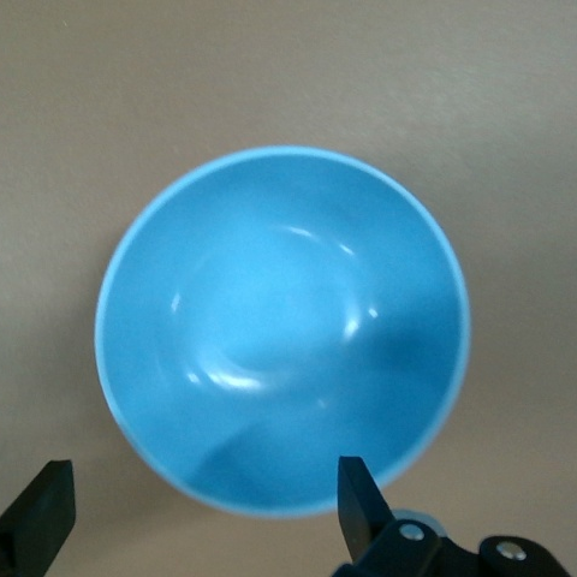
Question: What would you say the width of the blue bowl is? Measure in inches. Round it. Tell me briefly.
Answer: It's about 5 in across.

